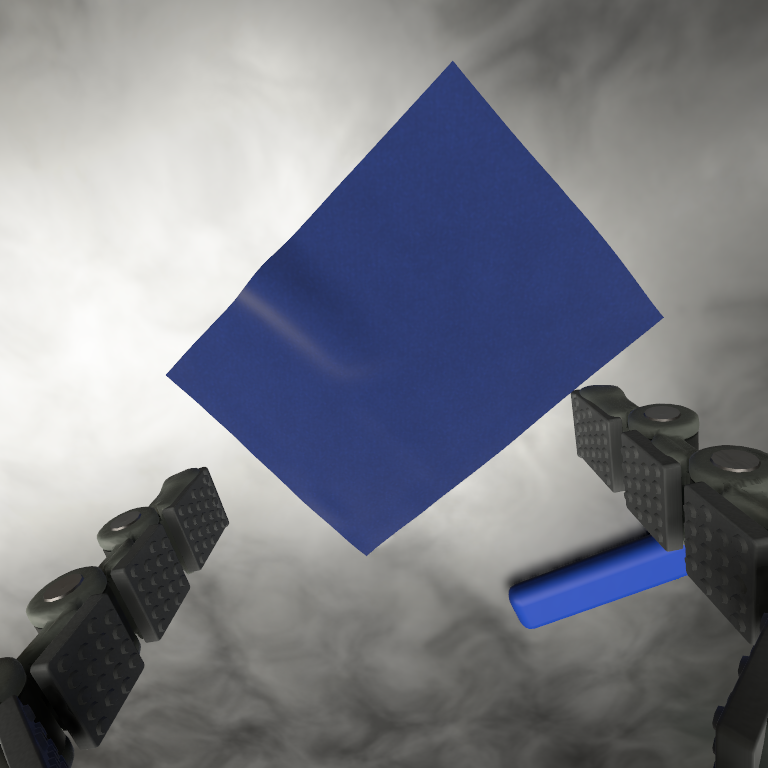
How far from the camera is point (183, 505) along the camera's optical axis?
0.131m

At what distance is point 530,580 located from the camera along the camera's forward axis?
315mm

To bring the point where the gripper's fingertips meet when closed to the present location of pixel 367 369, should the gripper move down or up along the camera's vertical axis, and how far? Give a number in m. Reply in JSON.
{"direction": "up", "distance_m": 0.033}

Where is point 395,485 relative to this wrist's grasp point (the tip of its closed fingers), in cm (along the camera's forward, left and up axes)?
(15.1, -0.5, -4.2)

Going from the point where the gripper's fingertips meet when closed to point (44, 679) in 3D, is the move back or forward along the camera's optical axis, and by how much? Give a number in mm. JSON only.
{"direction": "back", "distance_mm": 66}

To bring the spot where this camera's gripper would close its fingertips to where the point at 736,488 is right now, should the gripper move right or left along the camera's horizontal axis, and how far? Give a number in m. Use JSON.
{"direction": "right", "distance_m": 0.062}

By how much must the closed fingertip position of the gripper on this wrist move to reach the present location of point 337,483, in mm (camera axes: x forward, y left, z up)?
(151, 32, -41)

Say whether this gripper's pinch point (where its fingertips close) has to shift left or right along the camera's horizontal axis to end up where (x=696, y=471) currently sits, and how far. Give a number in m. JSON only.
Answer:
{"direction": "right", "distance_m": 0.059}

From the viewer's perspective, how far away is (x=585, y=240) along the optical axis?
248 mm

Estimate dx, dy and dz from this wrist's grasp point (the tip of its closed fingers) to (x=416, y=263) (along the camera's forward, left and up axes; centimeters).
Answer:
(10.5, -1.6, 9.1)

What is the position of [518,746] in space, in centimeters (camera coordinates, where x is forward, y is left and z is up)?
(37.8, -11.1, -29.9)

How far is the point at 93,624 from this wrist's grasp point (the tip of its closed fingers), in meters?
0.086

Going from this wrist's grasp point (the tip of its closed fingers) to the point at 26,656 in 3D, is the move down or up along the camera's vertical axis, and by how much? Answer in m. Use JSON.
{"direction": "down", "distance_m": 0.027}

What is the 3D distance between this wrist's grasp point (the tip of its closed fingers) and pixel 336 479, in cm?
15.8

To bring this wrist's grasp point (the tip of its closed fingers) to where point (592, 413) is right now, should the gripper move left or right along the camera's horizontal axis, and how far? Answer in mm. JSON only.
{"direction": "right", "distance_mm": 55}

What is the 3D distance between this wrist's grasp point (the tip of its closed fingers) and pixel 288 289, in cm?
13.6

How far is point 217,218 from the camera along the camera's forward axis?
0.248 meters

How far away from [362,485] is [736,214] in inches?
10.29

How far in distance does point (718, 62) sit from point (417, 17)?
147 millimetres

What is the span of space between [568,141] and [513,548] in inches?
9.85
